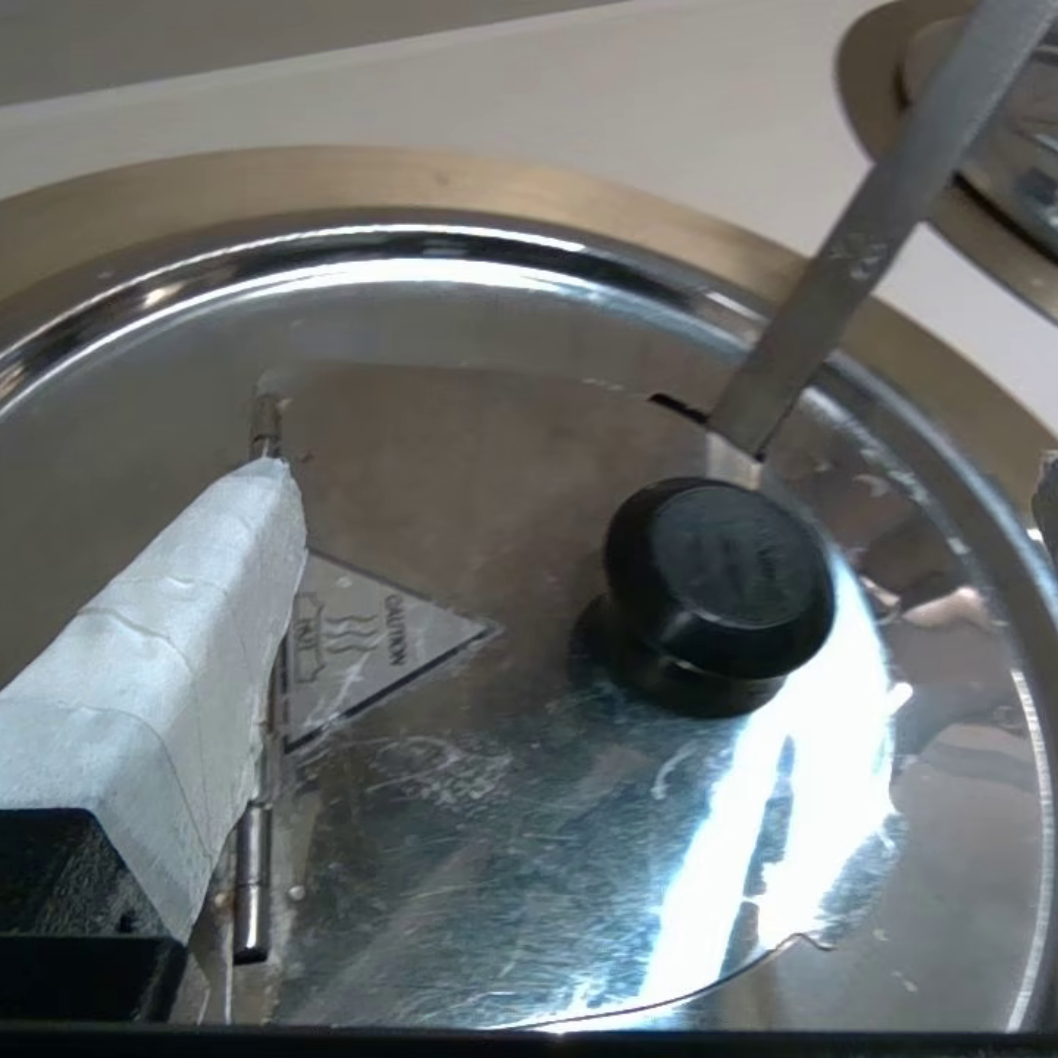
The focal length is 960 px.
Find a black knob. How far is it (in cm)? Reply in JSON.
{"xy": [722, 597], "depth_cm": 17.4}
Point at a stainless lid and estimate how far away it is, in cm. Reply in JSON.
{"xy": [832, 861], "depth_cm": 17.2}
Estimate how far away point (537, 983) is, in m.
0.150
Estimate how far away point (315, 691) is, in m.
0.172
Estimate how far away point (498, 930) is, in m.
0.154
